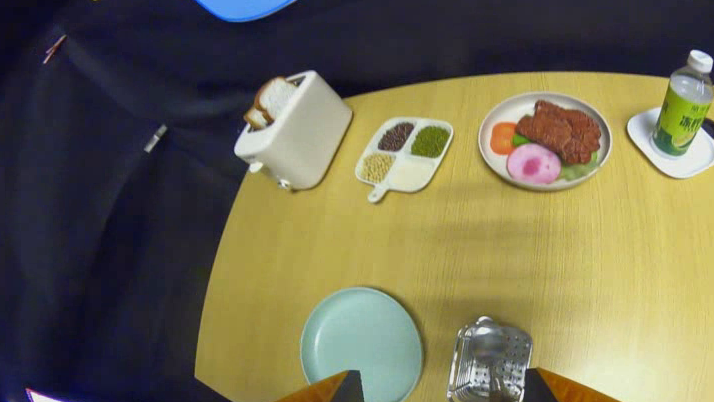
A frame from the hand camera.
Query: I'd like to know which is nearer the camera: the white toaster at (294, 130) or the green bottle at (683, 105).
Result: Should be the green bottle.
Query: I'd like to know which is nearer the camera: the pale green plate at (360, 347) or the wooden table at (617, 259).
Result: Should be the wooden table.
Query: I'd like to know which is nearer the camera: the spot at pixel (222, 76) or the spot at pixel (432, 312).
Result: Should be the spot at pixel (432, 312).
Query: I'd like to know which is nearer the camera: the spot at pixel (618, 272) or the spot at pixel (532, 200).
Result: Should be the spot at pixel (618, 272).
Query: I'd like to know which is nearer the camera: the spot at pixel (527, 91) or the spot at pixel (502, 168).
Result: Should be the spot at pixel (502, 168).
